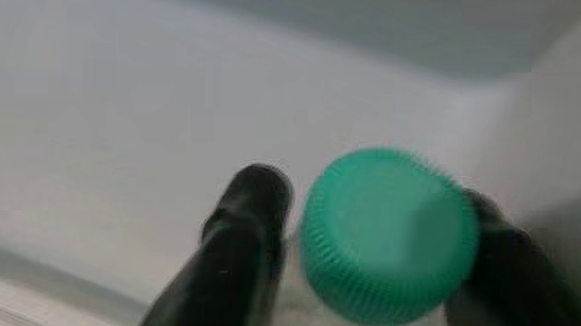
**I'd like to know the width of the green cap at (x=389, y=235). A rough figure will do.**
0.03 m.

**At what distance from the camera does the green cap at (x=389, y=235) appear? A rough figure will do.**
0.08 m.

